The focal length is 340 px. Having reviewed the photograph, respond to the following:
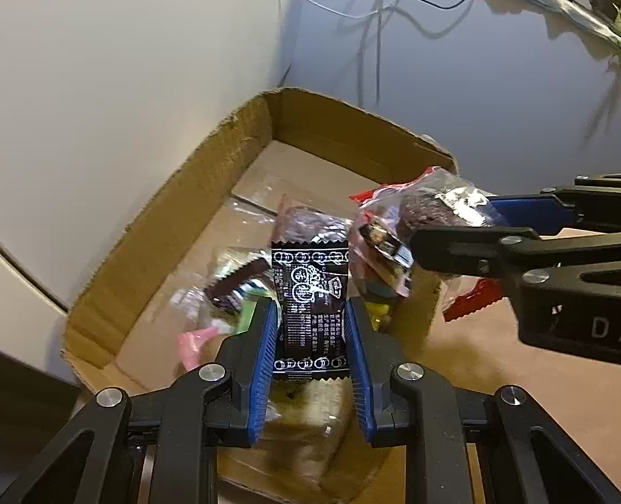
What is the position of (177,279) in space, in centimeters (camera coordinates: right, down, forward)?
(-9.2, 2.1, 22.5)

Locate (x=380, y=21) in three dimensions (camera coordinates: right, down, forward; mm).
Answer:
(131, -421, 517)

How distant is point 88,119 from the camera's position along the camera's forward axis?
5.70 inches

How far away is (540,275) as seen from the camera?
7.1 cm

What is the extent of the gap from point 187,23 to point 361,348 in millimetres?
251

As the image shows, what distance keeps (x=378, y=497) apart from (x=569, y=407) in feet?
0.602

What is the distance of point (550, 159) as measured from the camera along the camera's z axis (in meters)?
0.654

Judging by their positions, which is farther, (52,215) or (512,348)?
(512,348)

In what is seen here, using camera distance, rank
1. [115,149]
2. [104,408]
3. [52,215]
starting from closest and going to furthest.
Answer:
[104,408], [52,215], [115,149]

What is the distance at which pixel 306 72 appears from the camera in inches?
25.36

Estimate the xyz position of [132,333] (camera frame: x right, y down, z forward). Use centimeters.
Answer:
(-11.7, 5.6, 20.0)

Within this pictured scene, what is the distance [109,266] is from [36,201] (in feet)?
0.183

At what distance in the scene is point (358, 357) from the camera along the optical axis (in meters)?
0.091

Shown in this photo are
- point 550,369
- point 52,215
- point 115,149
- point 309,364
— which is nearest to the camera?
point 309,364

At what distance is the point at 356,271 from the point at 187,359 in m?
0.117

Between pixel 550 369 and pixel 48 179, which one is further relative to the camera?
pixel 550 369

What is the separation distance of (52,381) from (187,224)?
0.141 meters

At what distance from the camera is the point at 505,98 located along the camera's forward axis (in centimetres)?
57.1

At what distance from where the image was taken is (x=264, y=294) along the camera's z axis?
0.172 m

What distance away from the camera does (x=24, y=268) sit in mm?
123

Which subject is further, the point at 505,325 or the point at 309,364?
the point at 505,325

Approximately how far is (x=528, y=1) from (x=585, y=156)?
0.418m

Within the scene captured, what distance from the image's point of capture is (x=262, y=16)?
356mm
